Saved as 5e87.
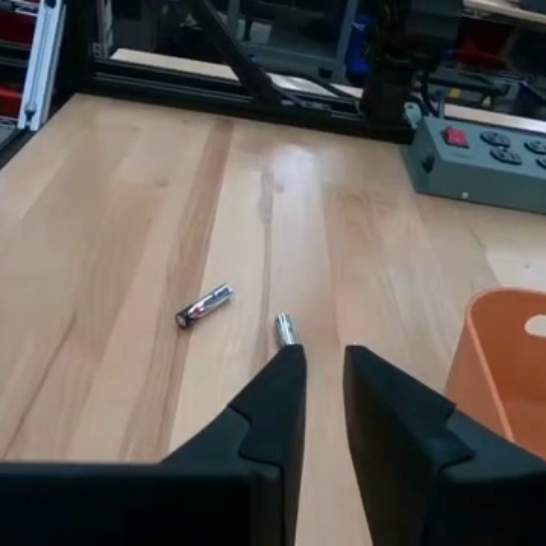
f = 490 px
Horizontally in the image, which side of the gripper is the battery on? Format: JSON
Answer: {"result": "left"}
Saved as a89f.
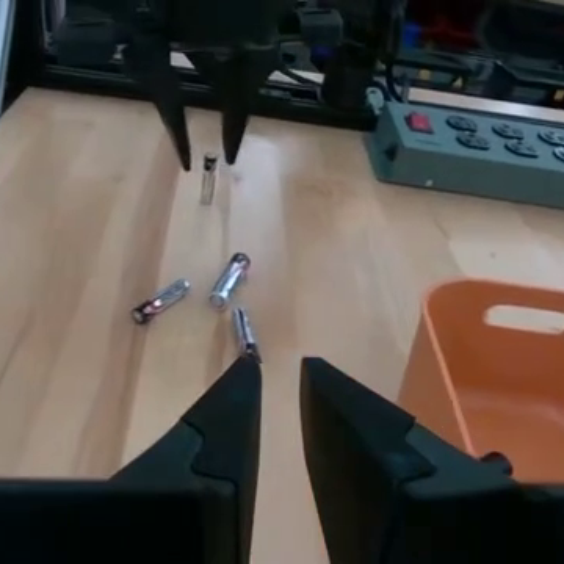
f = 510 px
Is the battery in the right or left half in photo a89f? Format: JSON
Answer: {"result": "left"}
